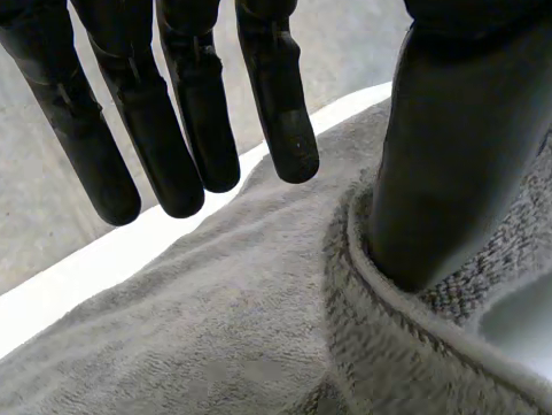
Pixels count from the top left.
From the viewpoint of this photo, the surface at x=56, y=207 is 61 centimeters away.
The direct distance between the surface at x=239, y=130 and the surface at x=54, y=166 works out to 33 centimeters.
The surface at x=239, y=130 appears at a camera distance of 82 centimeters.
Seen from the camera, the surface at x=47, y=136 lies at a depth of 60 centimeters.
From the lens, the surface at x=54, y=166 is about 61 centimeters away.
